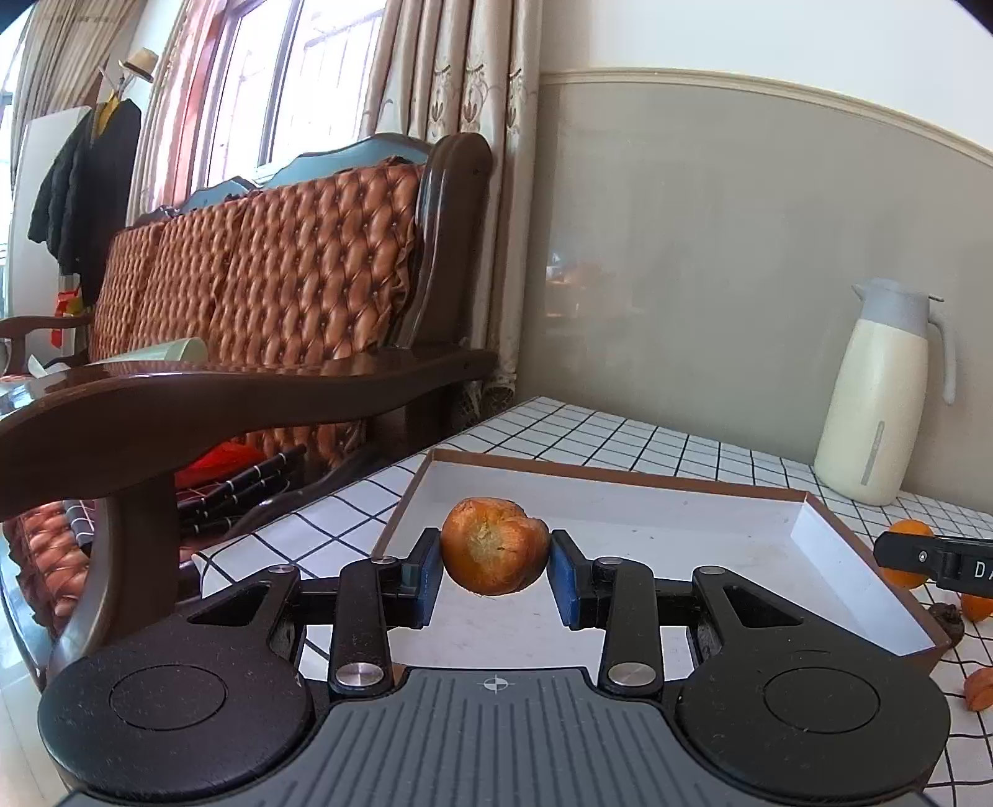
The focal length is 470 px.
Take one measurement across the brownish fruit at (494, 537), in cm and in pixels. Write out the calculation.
True size ≈ 2.9 cm
Edge pixels: (494, 498), (494, 595)
Apparent size = 595 − 498 = 97 px
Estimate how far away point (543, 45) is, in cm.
59.9
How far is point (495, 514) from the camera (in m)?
0.14
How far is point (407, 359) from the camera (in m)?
0.53
